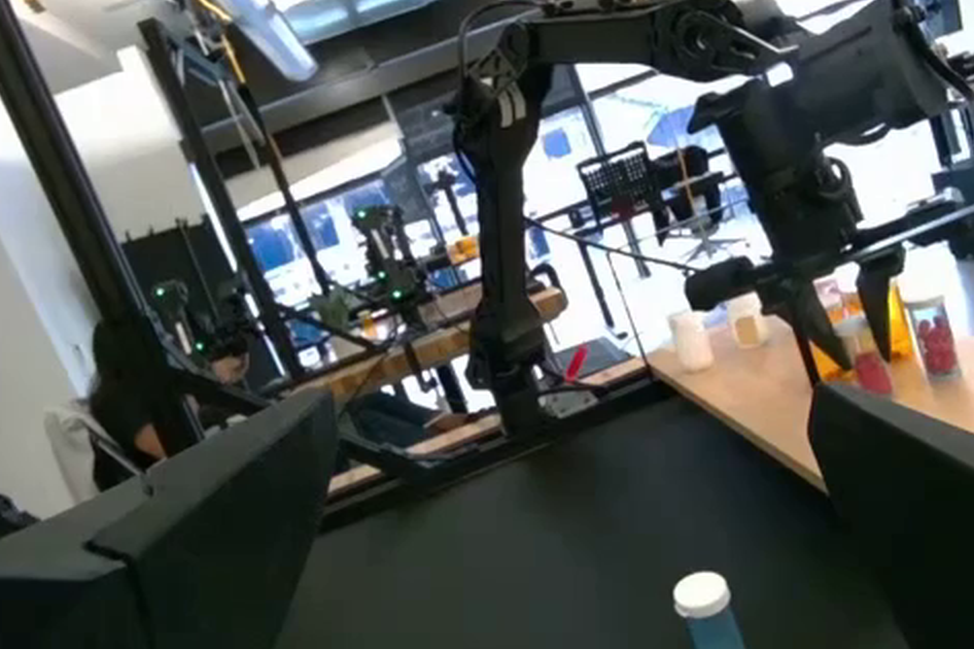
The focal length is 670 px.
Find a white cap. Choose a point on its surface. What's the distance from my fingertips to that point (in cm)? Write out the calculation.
Where the fingertips would meet: at (591, 425), depth ≈ 10.9 cm
White cap: at (701, 592), depth ≈ 32.6 cm
Forward = object depth - fingertip depth = 32.6 - 10.9 = 21.7 cm
Right of the fingertips ≈ 7.5 cm
Down from the fingertips ≈ 11.9 cm
Total distance = √(forward² + right² + down²) = √(21.7² + 7.5² + 11.9²) = 25.9 cm
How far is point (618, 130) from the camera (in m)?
4.20
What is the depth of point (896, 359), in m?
0.53
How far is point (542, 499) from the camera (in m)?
0.66
